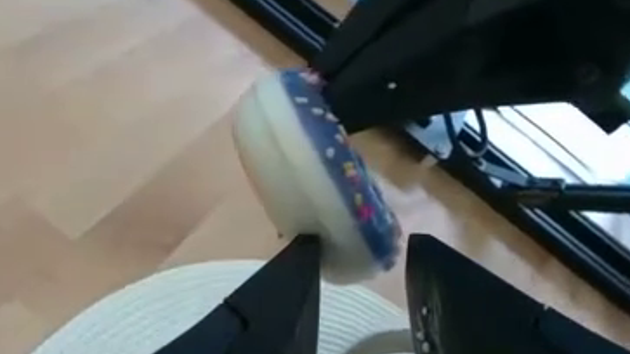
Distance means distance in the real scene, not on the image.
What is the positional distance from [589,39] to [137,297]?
0.921 feet

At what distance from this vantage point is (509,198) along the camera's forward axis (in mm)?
579

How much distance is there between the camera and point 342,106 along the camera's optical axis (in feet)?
0.43

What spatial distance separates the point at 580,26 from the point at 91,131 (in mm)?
336

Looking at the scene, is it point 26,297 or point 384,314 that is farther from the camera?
point 384,314

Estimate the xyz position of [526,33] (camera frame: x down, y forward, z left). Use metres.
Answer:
(-0.036, 0.142, -0.053)

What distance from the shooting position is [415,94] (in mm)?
137

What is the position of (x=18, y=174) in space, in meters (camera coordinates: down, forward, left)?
(-0.002, 0.343, 0.185)

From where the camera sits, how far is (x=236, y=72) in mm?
518

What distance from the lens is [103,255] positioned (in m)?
0.34

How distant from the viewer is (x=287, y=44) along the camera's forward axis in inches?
23.02

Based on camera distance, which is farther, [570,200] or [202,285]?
[570,200]

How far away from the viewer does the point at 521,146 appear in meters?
0.68

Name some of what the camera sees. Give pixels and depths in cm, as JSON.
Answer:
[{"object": "donut", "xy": [318, 176], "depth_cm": 10.8}]

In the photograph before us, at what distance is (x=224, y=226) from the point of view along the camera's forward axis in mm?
401

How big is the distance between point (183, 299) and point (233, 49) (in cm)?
27.3

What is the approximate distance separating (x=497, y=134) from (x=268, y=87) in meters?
0.59

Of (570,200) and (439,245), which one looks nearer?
(439,245)
